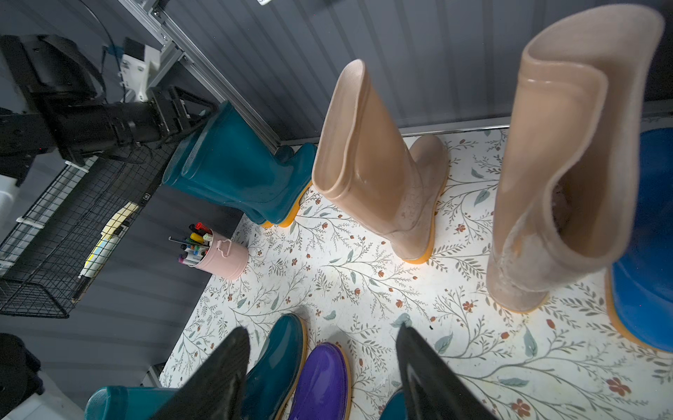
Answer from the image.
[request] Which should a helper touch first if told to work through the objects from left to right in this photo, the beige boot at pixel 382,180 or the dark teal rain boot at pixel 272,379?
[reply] The dark teal rain boot.
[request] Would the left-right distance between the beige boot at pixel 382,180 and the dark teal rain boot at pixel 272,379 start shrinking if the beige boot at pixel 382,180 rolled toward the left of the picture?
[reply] Yes.
